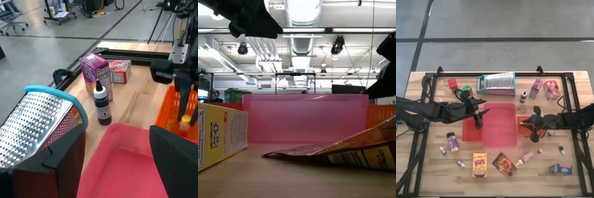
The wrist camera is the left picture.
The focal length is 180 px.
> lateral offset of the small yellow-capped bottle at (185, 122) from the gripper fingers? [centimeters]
right 13.1 cm
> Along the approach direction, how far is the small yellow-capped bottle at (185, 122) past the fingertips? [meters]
0.173 m
